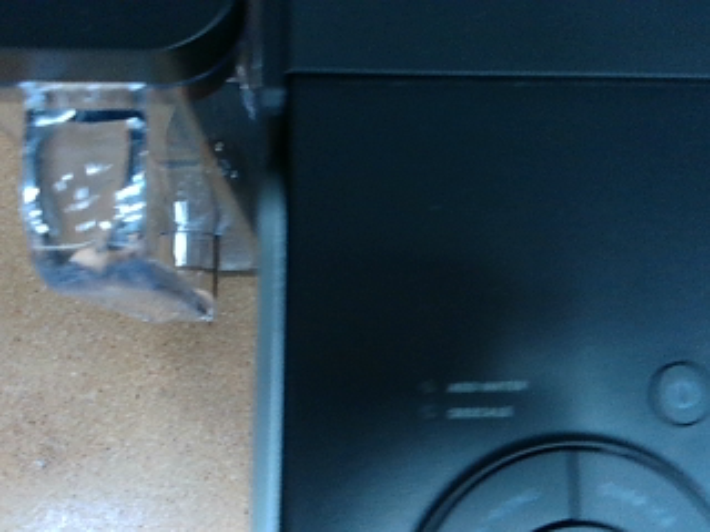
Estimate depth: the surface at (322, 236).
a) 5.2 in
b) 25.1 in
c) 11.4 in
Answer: a)
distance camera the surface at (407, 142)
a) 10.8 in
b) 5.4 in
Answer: b)
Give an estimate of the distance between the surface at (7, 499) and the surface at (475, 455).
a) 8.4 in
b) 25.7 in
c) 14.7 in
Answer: c)
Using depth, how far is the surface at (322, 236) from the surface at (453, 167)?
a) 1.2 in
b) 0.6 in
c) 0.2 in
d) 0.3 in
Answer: a)
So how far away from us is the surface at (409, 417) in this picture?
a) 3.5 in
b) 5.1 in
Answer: b)
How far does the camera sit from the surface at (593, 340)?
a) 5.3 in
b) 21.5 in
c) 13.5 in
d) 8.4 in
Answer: a)
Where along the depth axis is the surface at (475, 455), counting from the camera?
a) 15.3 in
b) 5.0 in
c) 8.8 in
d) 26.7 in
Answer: b)
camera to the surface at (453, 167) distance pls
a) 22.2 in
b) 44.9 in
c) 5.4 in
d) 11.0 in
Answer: c)
